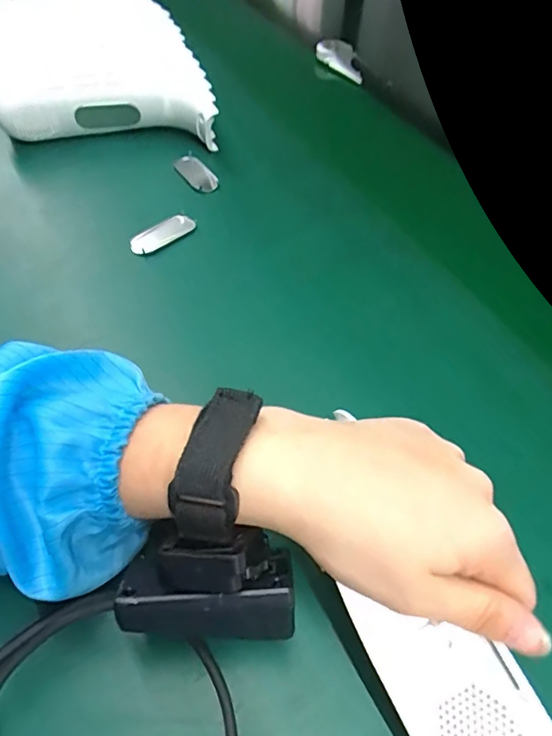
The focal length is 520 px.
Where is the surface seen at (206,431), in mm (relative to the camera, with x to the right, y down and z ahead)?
(-27, 25, 201)

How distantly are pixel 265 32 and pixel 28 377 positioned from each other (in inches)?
47.44

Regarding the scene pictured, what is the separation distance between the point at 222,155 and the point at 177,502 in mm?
396

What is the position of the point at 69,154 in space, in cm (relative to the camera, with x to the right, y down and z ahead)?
(-19.6, -20.3, 48.9)

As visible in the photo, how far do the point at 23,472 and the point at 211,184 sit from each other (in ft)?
1.105

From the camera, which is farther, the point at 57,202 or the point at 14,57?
the point at 14,57

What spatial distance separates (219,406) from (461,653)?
0.150 metres

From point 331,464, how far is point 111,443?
3.47 inches

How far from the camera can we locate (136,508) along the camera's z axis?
0.218m

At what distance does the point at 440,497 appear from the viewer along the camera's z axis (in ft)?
0.657

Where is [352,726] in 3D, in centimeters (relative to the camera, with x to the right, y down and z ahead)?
(3.3, 15.6, 22.5)

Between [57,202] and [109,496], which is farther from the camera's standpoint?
[57,202]

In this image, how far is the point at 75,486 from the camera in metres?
0.200

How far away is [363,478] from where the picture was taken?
19.8 cm

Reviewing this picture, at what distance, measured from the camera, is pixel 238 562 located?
0.193 meters

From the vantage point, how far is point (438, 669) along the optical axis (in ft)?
0.732

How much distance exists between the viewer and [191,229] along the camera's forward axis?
433 millimetres

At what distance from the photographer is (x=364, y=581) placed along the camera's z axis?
0.640ft

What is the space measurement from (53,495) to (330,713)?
153 mm

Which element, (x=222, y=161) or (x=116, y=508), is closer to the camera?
(x=116, y=508)

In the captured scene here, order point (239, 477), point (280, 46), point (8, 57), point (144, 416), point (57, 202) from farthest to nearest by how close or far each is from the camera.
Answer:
point (280, 46) > point (8, 57) > point (57, 202) > point (144, 416) > point (239, 477)

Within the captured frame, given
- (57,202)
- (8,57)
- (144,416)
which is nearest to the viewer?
(144,416)

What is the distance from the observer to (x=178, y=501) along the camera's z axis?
0.199 meters
